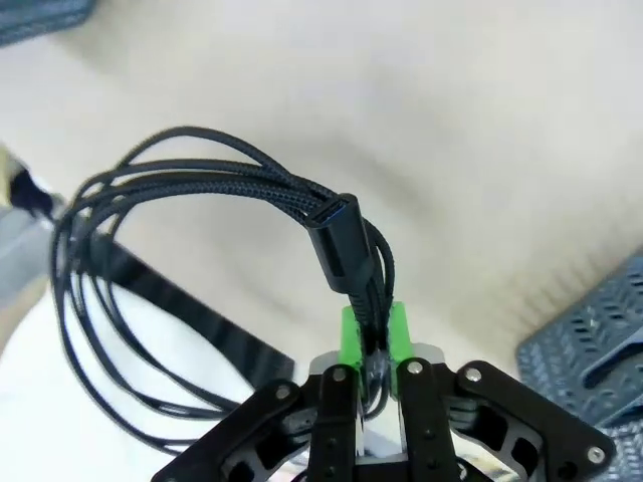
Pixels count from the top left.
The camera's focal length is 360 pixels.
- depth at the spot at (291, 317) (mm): 334
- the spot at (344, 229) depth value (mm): 114
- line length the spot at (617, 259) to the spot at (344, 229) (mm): 291
